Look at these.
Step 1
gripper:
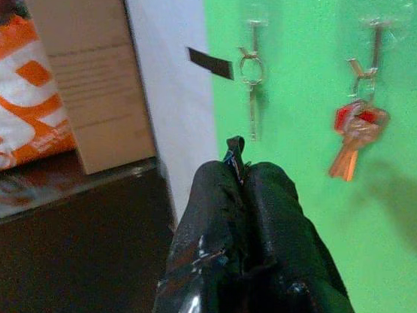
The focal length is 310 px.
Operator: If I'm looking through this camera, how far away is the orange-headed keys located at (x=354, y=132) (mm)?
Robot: ~160 mm.
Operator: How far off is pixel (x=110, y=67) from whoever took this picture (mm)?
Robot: ~591 mm.
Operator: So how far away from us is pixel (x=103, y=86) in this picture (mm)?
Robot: ~600 mm.
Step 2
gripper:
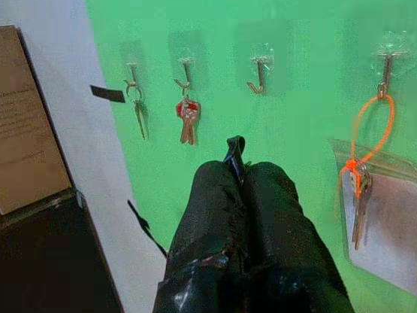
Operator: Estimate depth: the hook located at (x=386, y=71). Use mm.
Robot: ~166 mm.
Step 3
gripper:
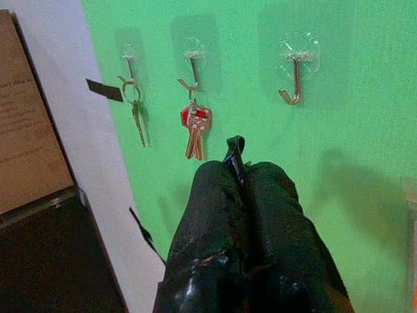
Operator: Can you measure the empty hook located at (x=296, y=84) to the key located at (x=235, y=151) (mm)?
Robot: ~82 mm.
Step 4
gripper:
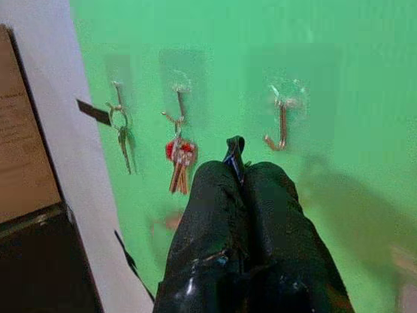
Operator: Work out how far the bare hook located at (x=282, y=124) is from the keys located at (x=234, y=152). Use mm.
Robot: ~62 mm.
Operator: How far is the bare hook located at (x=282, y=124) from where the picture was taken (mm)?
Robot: ~157 mm.
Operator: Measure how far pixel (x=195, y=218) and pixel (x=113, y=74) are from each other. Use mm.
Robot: ~255 mm.
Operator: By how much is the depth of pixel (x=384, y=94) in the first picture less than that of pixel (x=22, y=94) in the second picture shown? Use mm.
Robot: 510 mm.
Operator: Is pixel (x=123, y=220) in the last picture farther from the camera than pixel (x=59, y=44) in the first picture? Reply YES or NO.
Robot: NO.
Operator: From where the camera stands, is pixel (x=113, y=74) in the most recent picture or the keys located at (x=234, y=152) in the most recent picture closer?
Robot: The keys located at (x=234, y=152) in the most recent picture.
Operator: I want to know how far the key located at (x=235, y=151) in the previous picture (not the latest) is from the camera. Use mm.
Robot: ~102 mm.
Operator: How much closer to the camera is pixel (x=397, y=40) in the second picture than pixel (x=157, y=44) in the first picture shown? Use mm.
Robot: 314 mm.
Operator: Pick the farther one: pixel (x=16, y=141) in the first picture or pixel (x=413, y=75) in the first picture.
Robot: Pixel (x=16, y=141) in the first picture.
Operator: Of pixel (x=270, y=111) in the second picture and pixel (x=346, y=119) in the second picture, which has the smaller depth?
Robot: Pixel (x=346, y=119) in the second picture.
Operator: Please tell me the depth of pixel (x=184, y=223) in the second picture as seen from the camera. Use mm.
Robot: ~69 mm.
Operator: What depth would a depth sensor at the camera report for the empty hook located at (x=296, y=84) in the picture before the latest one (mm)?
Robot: ~164 mm.
